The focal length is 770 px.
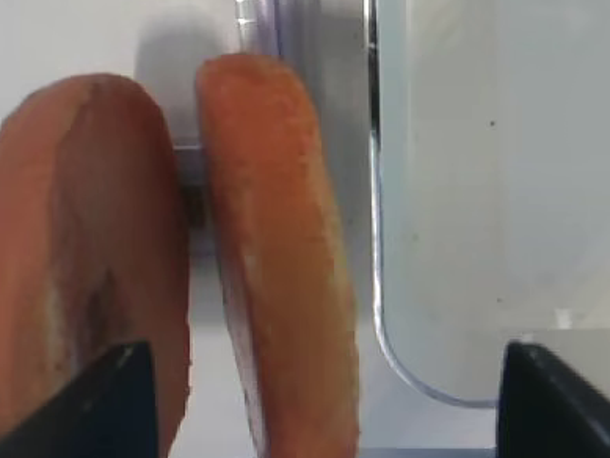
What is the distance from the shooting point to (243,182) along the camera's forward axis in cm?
12.8

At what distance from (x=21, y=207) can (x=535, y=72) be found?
134 millimetres

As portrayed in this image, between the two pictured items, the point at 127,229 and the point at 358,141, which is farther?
the point at 358,141

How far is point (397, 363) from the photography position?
236 millimetres

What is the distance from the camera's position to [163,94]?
0.688ft

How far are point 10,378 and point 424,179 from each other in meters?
0.124

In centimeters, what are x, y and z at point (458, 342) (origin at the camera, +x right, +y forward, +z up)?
(4.7, 23.3, -3.4)

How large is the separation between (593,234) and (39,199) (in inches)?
6.04

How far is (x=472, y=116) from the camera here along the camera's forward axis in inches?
8.09

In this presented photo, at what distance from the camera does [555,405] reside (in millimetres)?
96

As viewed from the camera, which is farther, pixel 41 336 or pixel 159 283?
pixel 159 283

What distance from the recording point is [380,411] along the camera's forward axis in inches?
9.69

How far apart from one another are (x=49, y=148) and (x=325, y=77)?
90 mm

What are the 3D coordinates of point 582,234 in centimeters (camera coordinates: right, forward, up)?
(7.9, 21.7, -0.2)

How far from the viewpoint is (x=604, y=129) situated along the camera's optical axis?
0.205 meters

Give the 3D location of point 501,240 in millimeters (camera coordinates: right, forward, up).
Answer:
(56, 220, -3)

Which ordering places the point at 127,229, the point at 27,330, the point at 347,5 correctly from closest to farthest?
the point at 27,330
the point at 127,229
the point at 347,5

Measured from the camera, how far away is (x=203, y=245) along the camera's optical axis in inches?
8.81

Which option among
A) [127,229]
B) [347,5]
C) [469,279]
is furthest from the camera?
[469,279]

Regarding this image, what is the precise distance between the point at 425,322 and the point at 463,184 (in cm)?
4.5

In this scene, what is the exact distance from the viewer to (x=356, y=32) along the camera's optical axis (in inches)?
7.84

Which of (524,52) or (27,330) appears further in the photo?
(524,52)

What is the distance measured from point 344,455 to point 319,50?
108 mm
